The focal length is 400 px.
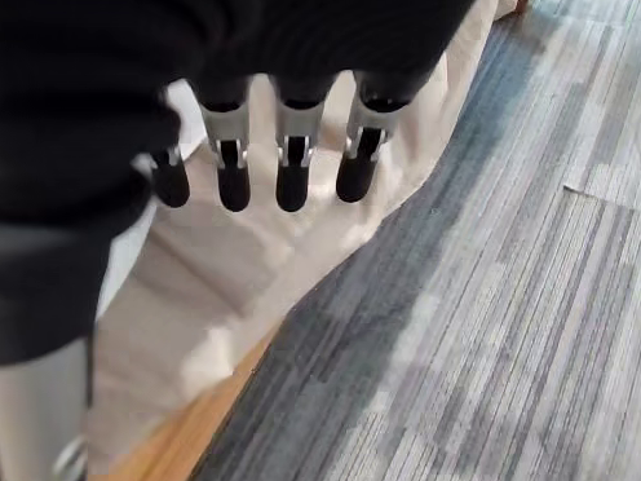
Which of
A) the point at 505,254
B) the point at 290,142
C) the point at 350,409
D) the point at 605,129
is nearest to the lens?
the point at 290,142

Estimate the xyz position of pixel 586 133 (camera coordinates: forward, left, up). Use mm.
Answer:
(800, -472, 186)

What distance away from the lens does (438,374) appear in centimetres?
56.6

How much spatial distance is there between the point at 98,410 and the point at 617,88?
3.333 feet

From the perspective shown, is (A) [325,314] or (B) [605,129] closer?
(A) [325,314]

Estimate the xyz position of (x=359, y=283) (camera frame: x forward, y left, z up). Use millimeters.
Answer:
(657, -63, -71)

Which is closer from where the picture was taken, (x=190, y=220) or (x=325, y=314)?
(x=190, y=220)

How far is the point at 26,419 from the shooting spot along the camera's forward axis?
0.06m

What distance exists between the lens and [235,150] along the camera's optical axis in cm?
15.1

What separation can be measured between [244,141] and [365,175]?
4.6cm

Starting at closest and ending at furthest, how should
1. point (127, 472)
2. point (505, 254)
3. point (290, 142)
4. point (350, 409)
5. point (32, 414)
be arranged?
point (32, 414), point (290, 142), point (127, 472), point (350, 409), point (505, 254)

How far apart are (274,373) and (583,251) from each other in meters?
0.51

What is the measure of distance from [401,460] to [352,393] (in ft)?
0.34

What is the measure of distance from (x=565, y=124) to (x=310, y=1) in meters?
0.89

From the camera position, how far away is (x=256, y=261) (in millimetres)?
222

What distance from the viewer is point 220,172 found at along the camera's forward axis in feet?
0.52

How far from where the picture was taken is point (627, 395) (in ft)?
1.76

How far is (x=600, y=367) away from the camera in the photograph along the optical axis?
559 mm

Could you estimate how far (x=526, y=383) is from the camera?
553 millimetres

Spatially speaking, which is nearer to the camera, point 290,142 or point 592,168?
point 290,142

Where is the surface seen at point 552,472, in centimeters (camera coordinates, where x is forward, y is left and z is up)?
(49.2, -28.4, -28.5)

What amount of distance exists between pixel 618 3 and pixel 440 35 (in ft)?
3.94

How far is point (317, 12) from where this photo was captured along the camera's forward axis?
0.07 metres
